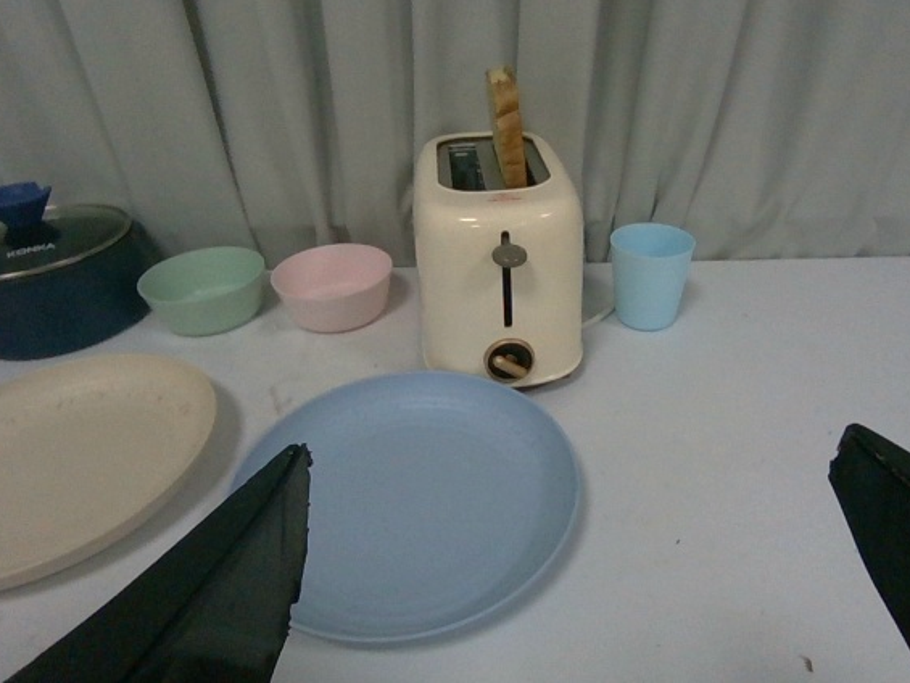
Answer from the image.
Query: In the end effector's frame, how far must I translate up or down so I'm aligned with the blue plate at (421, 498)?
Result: It's 10.2 in down.
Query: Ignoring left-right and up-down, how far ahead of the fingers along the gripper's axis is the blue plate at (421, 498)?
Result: I'd say 9.1 in.
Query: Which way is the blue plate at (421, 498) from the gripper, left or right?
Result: Left, judging by the image.
